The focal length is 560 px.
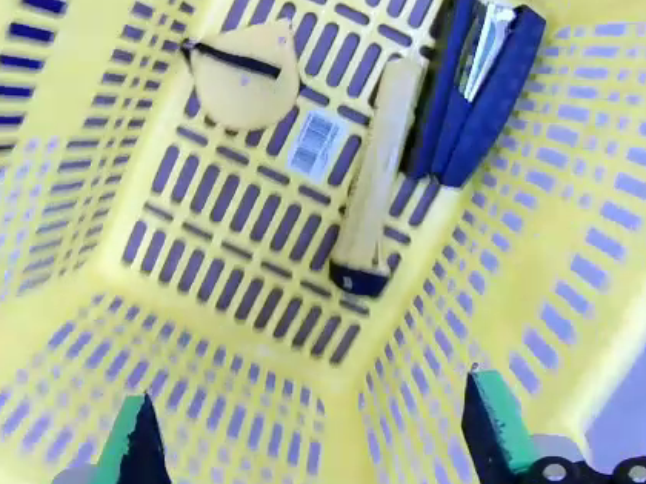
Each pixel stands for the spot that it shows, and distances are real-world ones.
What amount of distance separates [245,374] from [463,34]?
0.236m

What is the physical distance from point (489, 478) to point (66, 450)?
190 millimetres

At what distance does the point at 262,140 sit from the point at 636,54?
8.33 inches

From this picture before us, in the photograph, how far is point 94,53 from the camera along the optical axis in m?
0.220

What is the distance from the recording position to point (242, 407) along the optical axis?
30.7 centimetres

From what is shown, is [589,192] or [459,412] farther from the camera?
[459,412]

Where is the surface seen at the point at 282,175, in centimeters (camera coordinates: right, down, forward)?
(-2.4, -4.0, 33.3)

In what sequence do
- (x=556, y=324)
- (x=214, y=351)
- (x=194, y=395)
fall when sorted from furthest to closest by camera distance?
1. (x=214, y=351)
2. (x=194, y=395)
3. (x=556, y=324)

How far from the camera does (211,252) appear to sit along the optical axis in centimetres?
34.6

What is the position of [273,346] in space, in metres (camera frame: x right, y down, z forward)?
(-0.032, 0.069, 0.360)

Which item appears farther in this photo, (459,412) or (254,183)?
(254,183)

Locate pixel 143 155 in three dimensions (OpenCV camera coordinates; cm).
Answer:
(-11.0, -5.3, 32.7)

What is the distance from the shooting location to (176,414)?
27.6cm

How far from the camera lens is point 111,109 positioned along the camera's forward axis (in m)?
0.262

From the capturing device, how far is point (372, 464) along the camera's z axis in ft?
0.932

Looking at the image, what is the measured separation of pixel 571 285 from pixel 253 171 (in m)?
0.199

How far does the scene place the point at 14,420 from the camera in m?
0.218

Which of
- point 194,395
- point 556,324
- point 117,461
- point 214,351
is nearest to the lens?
point 117,461

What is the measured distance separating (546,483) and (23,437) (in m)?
0.217

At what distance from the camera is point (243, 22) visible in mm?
307

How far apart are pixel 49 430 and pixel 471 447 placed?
0.191 meters

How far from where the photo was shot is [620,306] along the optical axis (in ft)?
0.559
